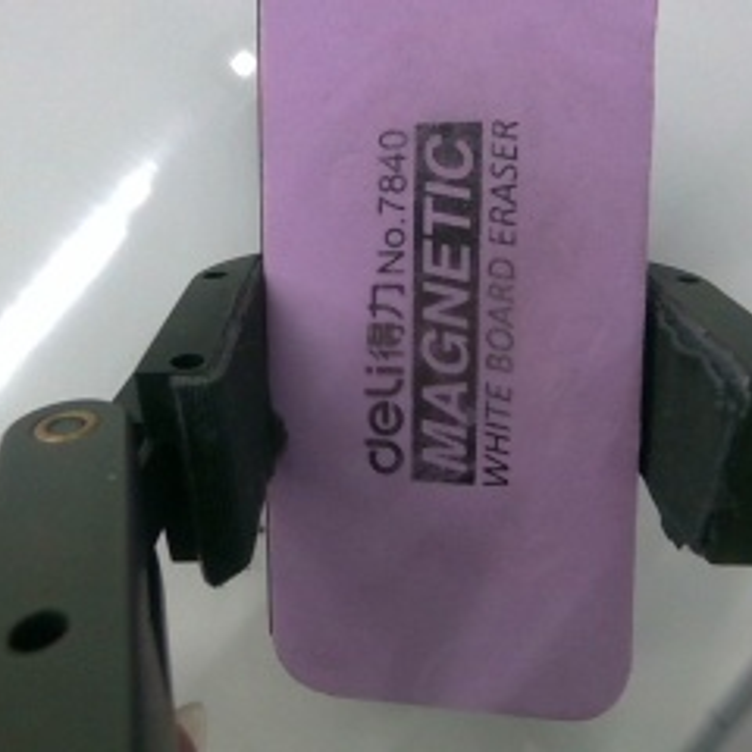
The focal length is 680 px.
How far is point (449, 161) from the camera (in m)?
0.093
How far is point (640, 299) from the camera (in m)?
0.093
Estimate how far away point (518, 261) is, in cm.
9.3
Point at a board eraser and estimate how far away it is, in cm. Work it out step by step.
Pixel: (459, 108)
Edge pixels: (274, 358), (640, 358)
Span in the image = 640 - 274 = 366 px
Actual span ≈ 5.2 cm
Distance = focal length * actual span / span in the image = 680 * 5.2 / 366 = 9.7 cm
